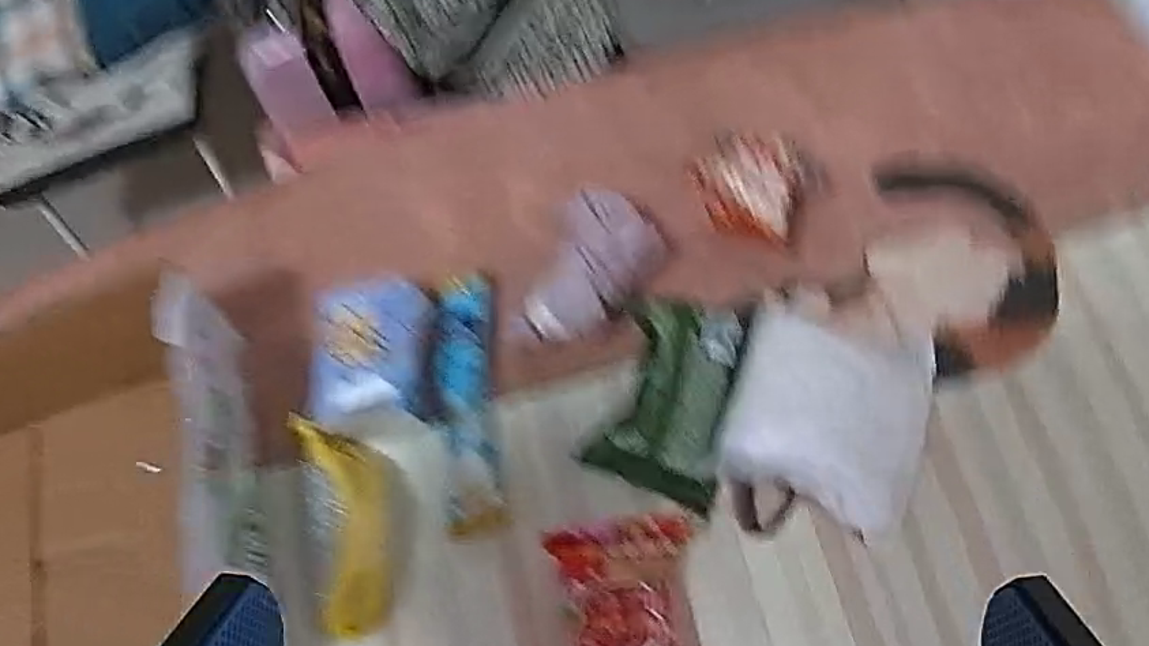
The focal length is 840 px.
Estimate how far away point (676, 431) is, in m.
0.480
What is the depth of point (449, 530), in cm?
49.6
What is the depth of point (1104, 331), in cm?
51.3
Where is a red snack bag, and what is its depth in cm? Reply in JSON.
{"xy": [619, 568], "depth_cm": 47.4}
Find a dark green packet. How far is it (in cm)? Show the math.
Position in the image: (664, 446)
Opposite edges: (642, 487), (707, 309)
Span in the image = √((707 − 642)² + (487 − 309)²) = 189 px
Physical span ≈ 11.4 cm
Depth = focal length × physical span ÷ span in the image = 840 × 11.4 ÷ 189 = 50.7 cm
